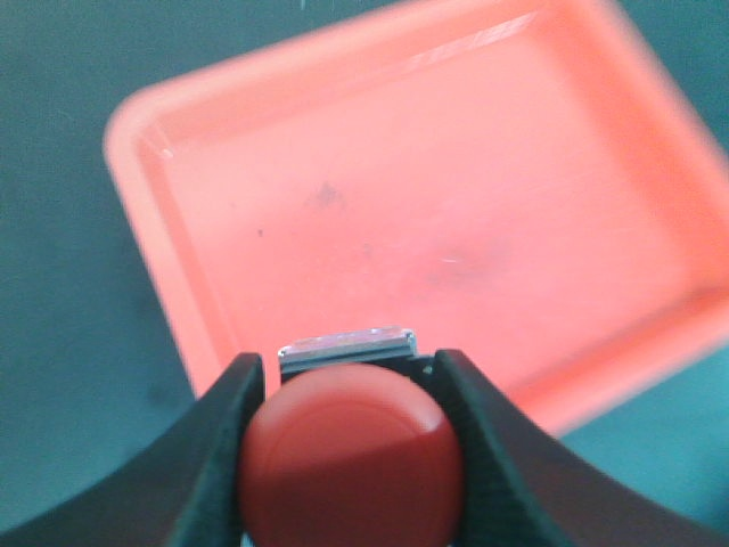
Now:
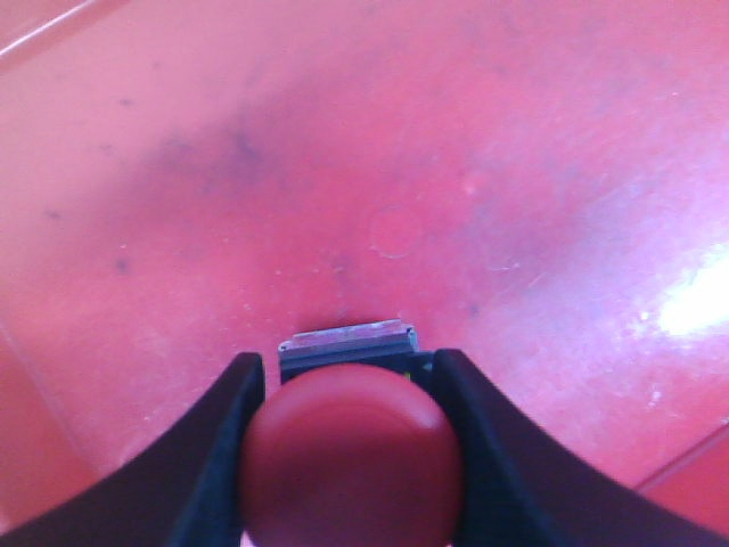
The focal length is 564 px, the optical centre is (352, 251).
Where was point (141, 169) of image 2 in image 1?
[274, 185]
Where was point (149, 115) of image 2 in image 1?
[282, 159]
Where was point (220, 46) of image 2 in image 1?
[324, 131]
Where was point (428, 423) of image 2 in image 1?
moved
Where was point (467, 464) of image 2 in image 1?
on the gripper
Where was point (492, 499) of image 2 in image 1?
on the gripper
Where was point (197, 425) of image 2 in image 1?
on the gripper
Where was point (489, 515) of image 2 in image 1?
on the gripper
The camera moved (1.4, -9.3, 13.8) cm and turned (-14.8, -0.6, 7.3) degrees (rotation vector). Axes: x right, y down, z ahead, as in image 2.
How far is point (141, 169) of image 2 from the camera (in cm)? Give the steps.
Same point in image 1: (274, 185)
Lens distortion: small
Without the rotation = (274, 185) rotated by (14.8, 0.6, -7.3) degrees = (257, 41)
Disparity in y = 41 - 169 = -128 px
Pixels from centre = 41 - 251 = -210 px
Depth = (focal length * move down - pixels from centre * move ahead) / disparity = (564 * (-9.3) - (-210) * 13.8) / (-128) = (-5245.2 - (-2898)) / (-128) = -2347.2 / (-128) = 18.3 cm
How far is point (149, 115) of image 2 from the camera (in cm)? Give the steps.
Same point in image 1: (282, 159)
Lens distortion: small
Without the rotation = (282, 159) rotated by (14.8, 0.6, -7.3) degrees = (261, 10)
Disparity in x = 261 - 149 = 112 px
Pixels from centre = 261 - 352 = -91 px
Depth = (focal length * move right - pixels from centre * move ahead) / disparity = (564 * 1.4 - (-91) * 13.8) / 112 = (789.6 - (-1255.8)) / 112 = 2045.4 / 112 = 18.3 cm
